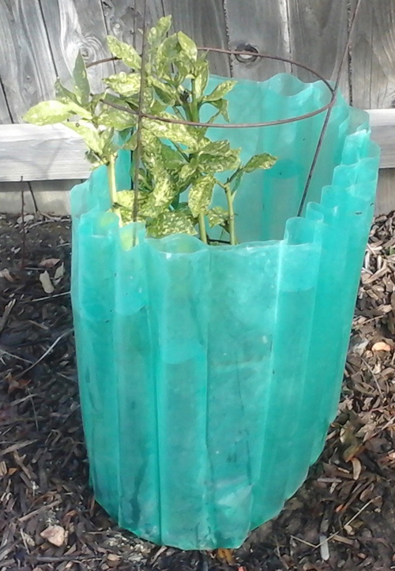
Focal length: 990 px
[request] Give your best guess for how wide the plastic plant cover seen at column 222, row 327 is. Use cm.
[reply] 37.5 cm.
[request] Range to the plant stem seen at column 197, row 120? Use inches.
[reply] 51.7 in.
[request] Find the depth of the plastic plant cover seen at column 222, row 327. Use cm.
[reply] 123.4 cm.
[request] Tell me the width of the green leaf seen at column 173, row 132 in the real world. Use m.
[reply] 0.030 m.
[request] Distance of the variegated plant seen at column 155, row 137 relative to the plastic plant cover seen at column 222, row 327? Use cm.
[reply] 26.2 cm.
